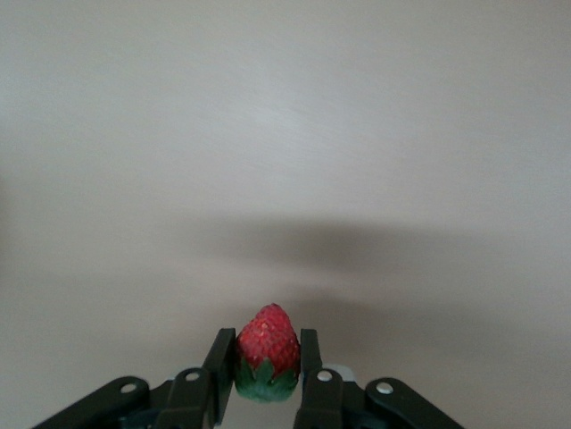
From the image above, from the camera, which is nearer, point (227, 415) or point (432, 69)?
point (432, 69)

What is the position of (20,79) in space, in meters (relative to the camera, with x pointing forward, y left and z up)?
(0.249, 0.195, 0.100)

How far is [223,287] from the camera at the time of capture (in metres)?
0.256

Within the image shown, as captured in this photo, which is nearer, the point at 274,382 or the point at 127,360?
the point at 274,382

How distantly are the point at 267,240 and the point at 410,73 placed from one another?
15.0 cm

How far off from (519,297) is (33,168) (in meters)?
0.366

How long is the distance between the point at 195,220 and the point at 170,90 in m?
0.093

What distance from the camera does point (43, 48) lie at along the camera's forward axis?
0.806ft

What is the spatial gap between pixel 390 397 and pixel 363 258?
0.479 ft

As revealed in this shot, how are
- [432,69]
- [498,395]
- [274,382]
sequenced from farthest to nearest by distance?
1. [498,395]
2. [432,69]
3. [274,382]

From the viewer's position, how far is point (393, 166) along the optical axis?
238 mm

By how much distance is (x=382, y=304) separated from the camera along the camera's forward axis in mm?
249

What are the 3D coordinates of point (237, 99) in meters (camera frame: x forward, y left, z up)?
(0.240, 0.035, 0.082)

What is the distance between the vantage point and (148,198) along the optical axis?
0.252 m

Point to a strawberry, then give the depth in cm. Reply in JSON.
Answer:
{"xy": [266, 352], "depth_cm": 13.6}

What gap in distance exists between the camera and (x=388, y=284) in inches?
9.72

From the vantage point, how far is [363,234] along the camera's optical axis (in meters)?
0.244

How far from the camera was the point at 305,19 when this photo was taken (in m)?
0.231
